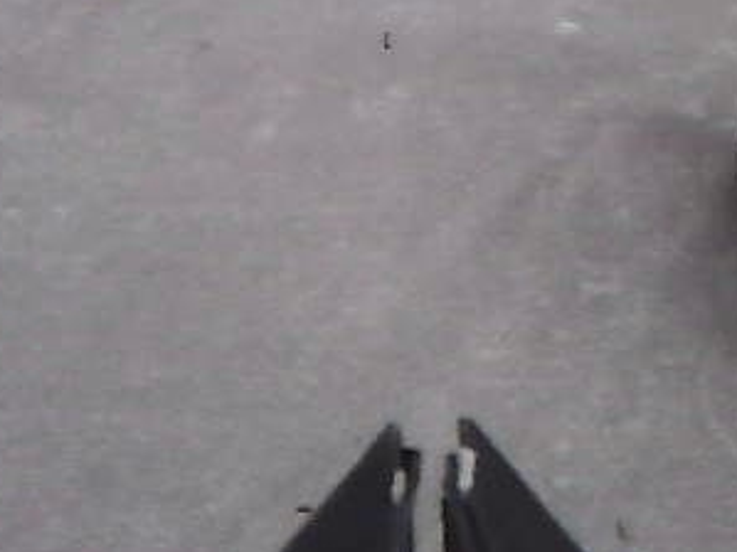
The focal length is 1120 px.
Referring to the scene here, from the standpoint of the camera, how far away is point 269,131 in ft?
1.331

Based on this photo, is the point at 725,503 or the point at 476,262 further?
the point at 476,262

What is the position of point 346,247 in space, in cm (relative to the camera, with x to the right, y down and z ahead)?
(-0.7, -0.9, 34.8)

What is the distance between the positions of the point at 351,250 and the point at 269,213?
0.113ft

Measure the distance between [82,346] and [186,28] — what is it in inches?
7.99

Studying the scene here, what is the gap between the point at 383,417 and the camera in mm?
289

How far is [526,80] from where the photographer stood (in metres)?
0.428

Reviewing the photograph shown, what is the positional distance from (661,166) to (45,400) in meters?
0.211

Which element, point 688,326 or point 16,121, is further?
point 16,121

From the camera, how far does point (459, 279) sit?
0.333 metres

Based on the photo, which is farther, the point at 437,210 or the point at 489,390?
the point at 437,210

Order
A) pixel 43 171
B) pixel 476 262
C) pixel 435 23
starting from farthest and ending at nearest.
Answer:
pixel 435 23
pixel 43 171
pixel 476 262

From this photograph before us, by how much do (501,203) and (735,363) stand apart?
0.097 metres

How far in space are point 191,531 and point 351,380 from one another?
59mm

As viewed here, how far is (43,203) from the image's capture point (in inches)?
14.72

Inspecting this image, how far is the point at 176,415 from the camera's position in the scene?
293mm

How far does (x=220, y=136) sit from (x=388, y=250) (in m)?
0.093

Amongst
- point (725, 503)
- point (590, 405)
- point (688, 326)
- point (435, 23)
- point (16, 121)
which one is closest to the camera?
point (725, 503)

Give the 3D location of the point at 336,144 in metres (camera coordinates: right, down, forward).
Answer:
(-0.011, -0.047, 0.396)

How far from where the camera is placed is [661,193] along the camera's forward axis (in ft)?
1.189

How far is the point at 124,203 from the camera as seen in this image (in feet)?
1.220

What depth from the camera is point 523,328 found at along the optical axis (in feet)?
1.029

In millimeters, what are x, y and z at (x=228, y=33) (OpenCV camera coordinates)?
(-59, -103, 470)
